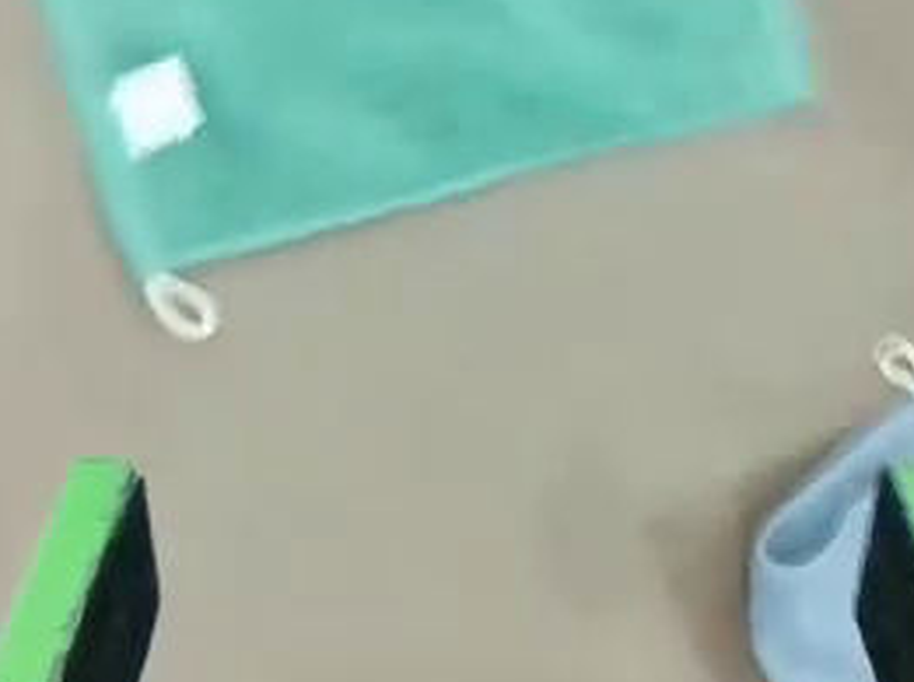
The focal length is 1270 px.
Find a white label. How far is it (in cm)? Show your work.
Pixel: (159, 110)
Edge pixels: (141, 67), (172, 145)
Apparent span = sqrt((172 - 141)^2 + (145 - 67)^2) = 84 px
Physical span: about 3.6 cm
Depth = focal length * physical span / apparent span = 1270 * 3.6 / 84 = 54.4 cm
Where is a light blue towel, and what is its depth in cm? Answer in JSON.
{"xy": [803, 575], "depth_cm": 54.2}
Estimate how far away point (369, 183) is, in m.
0.55
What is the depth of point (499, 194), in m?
0.57
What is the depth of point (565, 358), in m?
0.57
